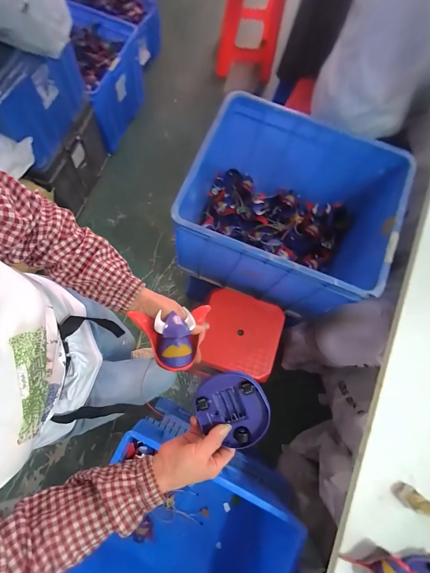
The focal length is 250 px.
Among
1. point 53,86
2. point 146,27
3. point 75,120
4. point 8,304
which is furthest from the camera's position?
point 146,27

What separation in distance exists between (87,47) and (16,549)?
6.163ft

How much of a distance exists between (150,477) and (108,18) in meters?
1.920

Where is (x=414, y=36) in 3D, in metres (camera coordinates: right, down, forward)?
(0.556, -0.697, 0.910)

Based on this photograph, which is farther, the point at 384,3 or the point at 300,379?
the point at 300,379

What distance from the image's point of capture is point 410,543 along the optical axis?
49.6 cm

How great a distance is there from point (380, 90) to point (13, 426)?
131.9 centimetres

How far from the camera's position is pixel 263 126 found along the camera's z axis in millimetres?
902

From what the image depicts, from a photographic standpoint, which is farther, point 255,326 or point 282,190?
point 282,190

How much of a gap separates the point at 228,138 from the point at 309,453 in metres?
1.254

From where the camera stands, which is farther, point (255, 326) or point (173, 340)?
point (255, 326)

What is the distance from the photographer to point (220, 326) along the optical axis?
2.906ft

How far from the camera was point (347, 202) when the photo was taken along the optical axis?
1058 mm

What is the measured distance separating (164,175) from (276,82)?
0.716 meters

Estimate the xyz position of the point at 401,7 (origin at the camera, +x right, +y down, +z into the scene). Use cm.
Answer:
(48.8, -73.6, 86.6)

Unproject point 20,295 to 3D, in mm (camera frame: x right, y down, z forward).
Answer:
(-194, 11, 230)

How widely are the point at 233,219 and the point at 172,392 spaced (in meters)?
0.851

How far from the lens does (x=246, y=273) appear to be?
845 mm

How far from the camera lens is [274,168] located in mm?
1013

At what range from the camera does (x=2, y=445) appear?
0.192 meters

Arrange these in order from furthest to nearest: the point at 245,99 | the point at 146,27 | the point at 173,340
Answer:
the point at 146,27, the point at 245,99, the point at 173,340

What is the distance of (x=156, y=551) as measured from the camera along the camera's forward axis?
2.178 feet

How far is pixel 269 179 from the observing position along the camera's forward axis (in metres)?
1.067
